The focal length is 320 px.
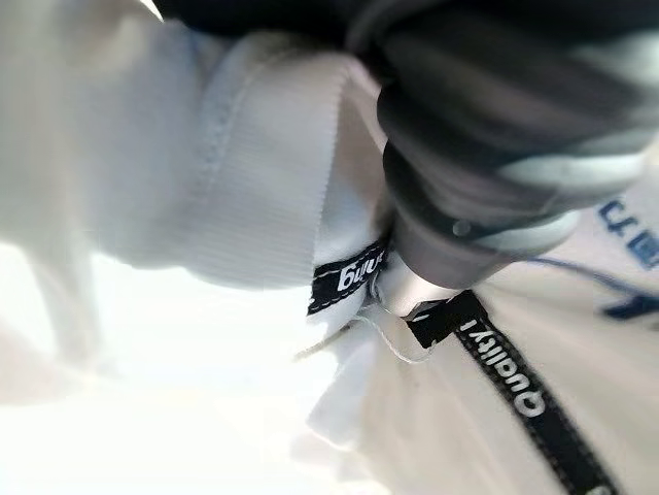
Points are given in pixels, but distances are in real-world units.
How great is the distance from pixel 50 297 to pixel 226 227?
0.222 feet

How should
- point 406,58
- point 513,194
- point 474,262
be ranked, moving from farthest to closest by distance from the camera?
point 474,262 > point 513,194 > point 406,58

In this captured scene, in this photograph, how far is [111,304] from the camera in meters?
0.089

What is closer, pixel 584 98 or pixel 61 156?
pixel 584 98

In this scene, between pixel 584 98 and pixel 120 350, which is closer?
pixel 584 98

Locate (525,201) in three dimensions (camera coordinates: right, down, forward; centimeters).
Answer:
(4.8, -1.9, 8.8)

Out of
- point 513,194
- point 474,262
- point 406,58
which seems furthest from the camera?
point 474,262

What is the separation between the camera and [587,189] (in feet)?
0.251

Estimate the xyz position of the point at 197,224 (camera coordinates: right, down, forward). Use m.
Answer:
(-0.040, -0.013, 0.090)

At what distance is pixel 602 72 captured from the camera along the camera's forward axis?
0.197 feet

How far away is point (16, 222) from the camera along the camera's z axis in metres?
0.097

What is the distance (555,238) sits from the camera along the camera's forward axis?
0.321 ft

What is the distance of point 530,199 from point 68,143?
12.9 centimetres

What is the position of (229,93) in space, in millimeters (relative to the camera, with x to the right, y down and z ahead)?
(-31, -50, 90)

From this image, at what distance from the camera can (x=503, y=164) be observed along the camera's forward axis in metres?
0.079

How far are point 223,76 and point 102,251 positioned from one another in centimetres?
6.2

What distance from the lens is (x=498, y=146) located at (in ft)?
0.253

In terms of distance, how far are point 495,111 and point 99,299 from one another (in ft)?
0.363

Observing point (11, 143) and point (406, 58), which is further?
point (11, 143)

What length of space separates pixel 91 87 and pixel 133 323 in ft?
0.225

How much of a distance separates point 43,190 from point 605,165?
5.75 inches

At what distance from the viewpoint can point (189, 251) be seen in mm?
87

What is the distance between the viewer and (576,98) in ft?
0.211
